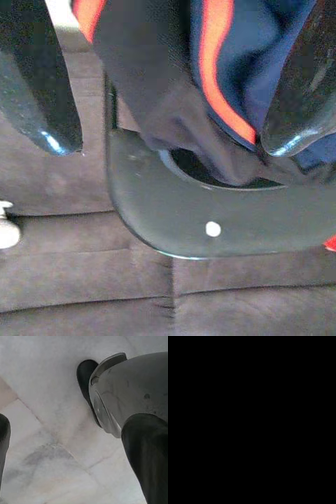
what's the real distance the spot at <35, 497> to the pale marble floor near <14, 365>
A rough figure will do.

Approx. 40 cm.

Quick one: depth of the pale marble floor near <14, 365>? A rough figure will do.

Approx. 55 cm.

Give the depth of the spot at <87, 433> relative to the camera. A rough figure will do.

Approx. 62 cm.

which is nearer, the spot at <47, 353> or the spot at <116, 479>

The spot at <47, 353>.

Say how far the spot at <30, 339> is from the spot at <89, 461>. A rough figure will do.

Approx. 37 cm.

